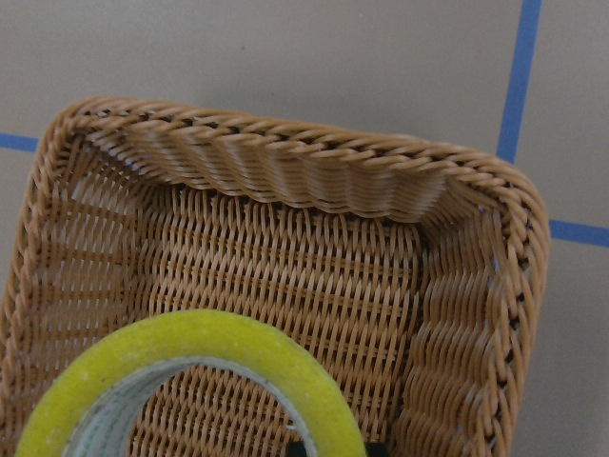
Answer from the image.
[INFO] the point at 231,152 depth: 22 cm
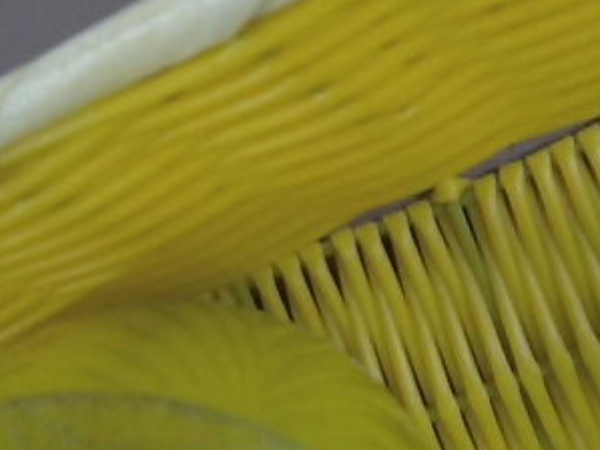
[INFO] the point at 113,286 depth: 17 cm
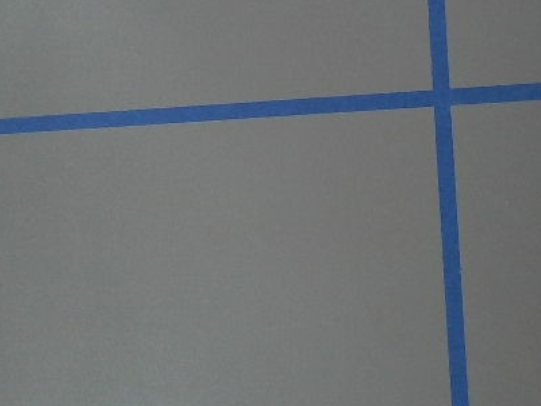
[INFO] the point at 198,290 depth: 40 cm
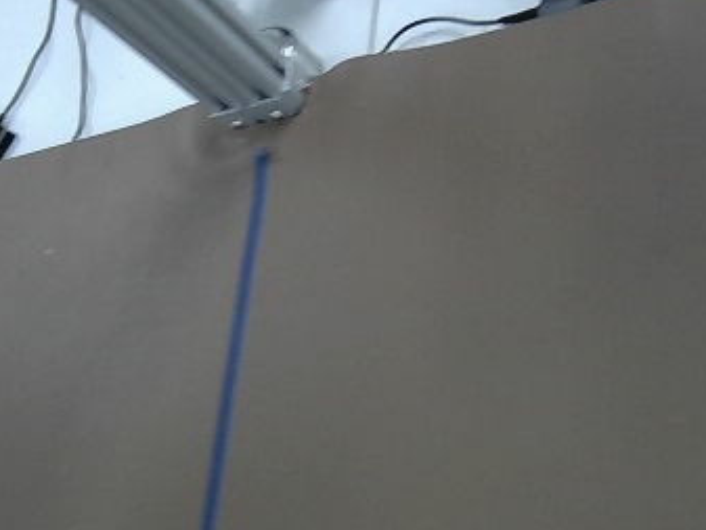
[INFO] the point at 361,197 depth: 58 cm
